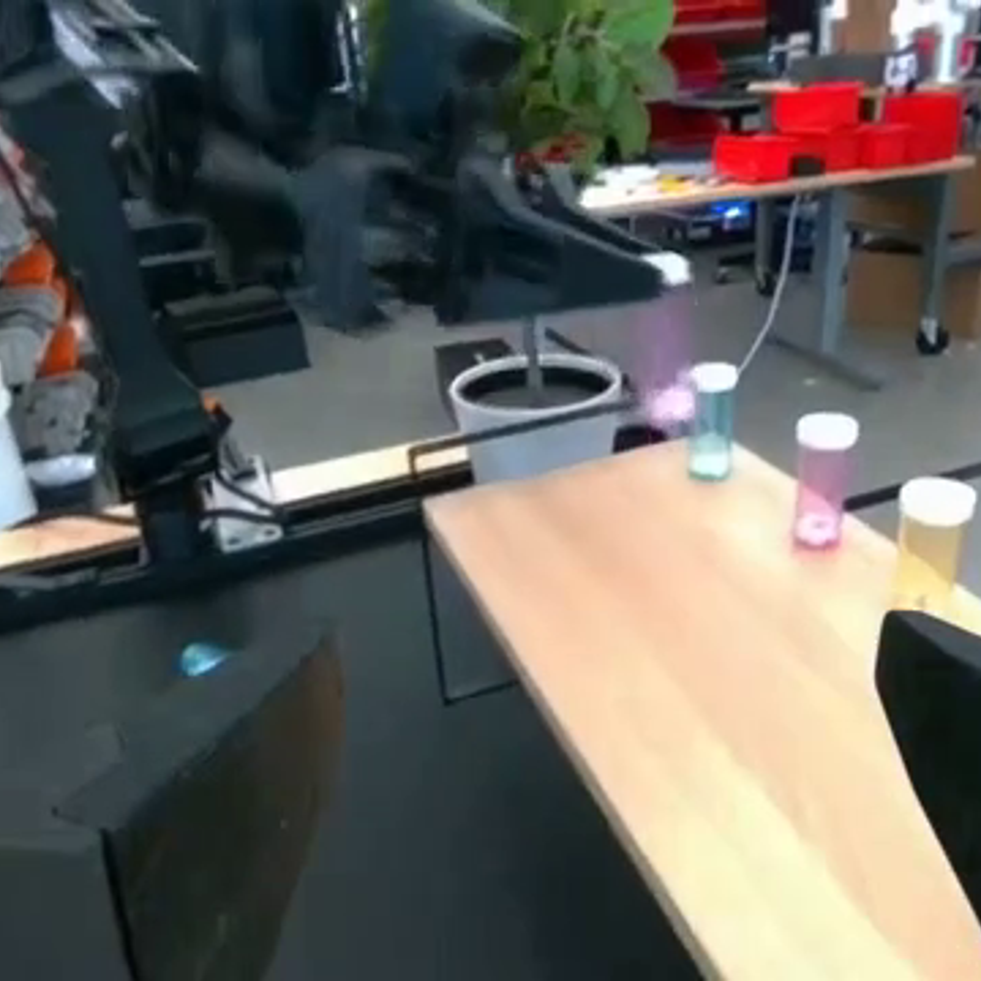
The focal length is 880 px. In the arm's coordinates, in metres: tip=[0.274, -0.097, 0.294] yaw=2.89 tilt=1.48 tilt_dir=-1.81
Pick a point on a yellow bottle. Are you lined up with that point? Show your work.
Yellow bottle: pixel (930, 535)
Where the gripper would land if it went straight down: below the picture
Gap right in the picture ≈ 0.139 m
Gap up in the picture ≈ 0.212 m
Picture right, in the arm's axes = (cos(yaw), sin(yaw)) = (cos(2.89), sin(2.89)) = (-0.969, 0.249)
Picture up, in the arm's axes = (-sin(yaw), cos(yaw)) = (-0.249, -0.969)
Move = gap right × picture right + gap up × picture up = 0.139 × (-0.969, 0.249) + 0.212 × (-0.249, -0.969) = (-0.187, -0.171) m
New position = tip + move = (0.274, -0.097) + (-0.187, -0.171) = (0.087, -0.268) m
Length of the move = √((-0.187)² + (-0.171)²) = 0.253 m
Lined up (within 0.02 m)? 0.253 ≥ 0.02, so no
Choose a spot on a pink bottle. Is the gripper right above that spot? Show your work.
Pink bottle: pixel (824, 478)
Where the gripper would land if it went straight down: below the picture
Gap right in the picture ≈ 0.120 m
Gap up in the picture ≈ 0.287 m
Picture right, in the arm's axes = (cos(yaw), sin(yaw)) = (cos(2.89), sin(2.89)) = (-0.969, 0.249)
Picture up, in the arm's axes = (-sin(yaw), cos(yaw)) = (-0.249, -0.969)
Move = gap right × picture right + gap up × picture up = 0.120 × (-0.969, 0.249) + 0.287 × (-0.249, -0.969) = (-0.188, -0.248) m
New position = tip + move = (0.274, -0.097) + (-0.188, -0.248) = (0.086, -0.345) m
Length of the move = √((-0.188)² + (-0.248)²) = 0.311 m
Lined up (within 0.02 m)? 0.311 ≥ 0.02, so no
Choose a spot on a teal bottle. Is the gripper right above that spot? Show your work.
Teal bottle: pixel (709, 423)
Where the gripper would land if it went straight down: below the picture
Gap right in the picture ≈ 0.082 m
Gap up in the picture ≈ 0.374 m
Picture right, in the arm's axes = (cos(yaw), sin(yaw)) = (cos(2.89), sin(2.89)) = (-0.969, 0.249)
Picture up, in the arm's axes = (-sin(yaw), cos(yaw)) = (-0.249, -0.969)
Move = gap right × picture right + gap up × picture up = 0.082 × (-0.969, 0.249) + 0.374 × (-0.249, -0.969) = (-0.173, -0.342) m
New position = tip + move = (0.274, -0.097) + (-0.173, -0.342) = (0.101, -0.439) m
Length of the move = √((-0.173)² + (-0.342)²) = 0.383 m
Lined up (within 0.02 m)? 0.383 ≥ 0.02, so no
